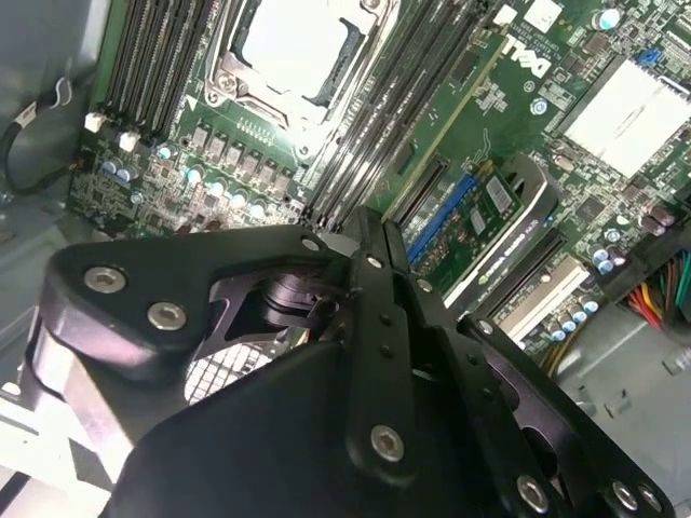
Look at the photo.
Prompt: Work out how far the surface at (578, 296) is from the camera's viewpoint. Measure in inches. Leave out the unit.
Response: 10.4

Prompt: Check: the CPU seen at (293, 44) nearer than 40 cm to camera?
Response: Yes.

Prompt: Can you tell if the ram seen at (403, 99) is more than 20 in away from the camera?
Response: No.

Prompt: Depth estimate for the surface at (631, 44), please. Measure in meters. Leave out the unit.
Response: 0.197

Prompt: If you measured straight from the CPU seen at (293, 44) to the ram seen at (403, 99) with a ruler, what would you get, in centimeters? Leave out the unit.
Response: 6.1

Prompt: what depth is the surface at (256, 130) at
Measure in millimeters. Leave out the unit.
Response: 236

